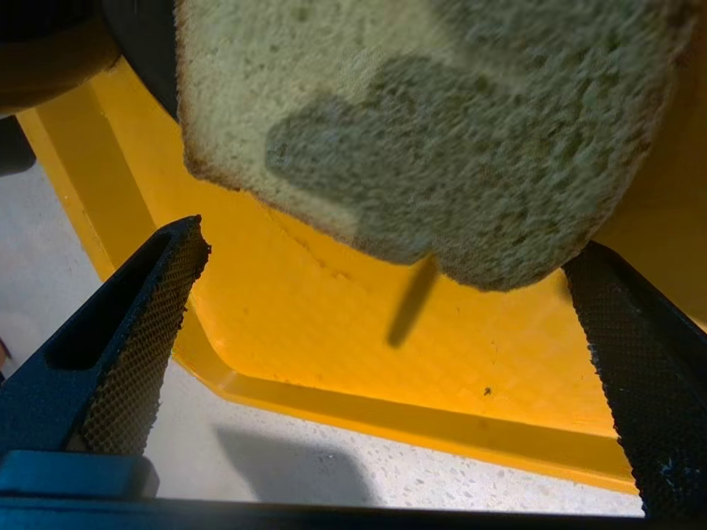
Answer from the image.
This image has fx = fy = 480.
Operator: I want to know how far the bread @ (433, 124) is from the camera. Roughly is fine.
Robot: ~11 cm
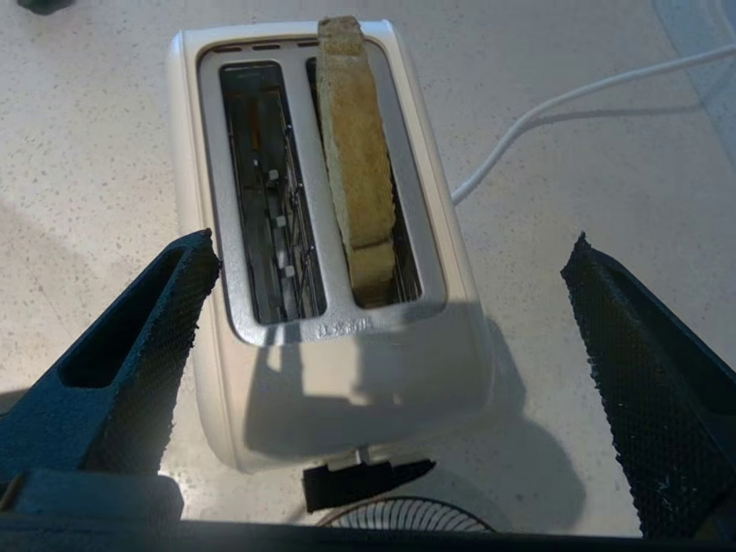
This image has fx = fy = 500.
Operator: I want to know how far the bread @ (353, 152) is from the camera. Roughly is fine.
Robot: ~16 cm
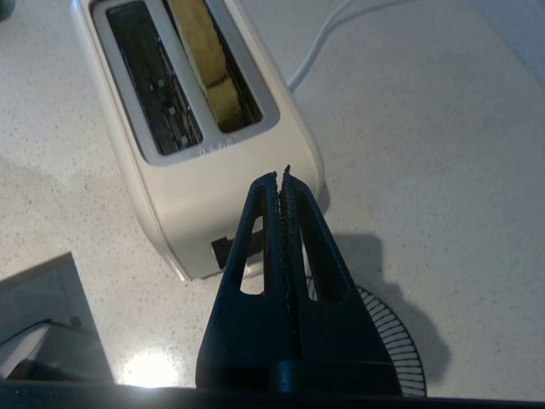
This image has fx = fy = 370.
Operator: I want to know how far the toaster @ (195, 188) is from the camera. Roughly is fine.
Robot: ~22 cm
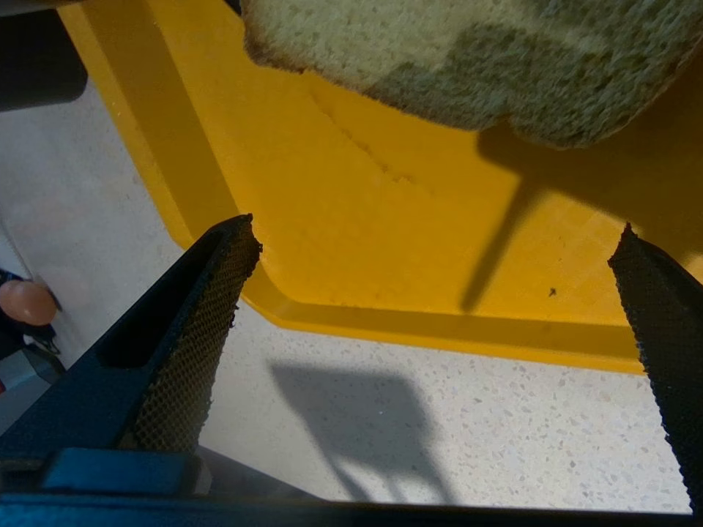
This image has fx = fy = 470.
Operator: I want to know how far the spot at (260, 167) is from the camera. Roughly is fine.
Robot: ~25 cm
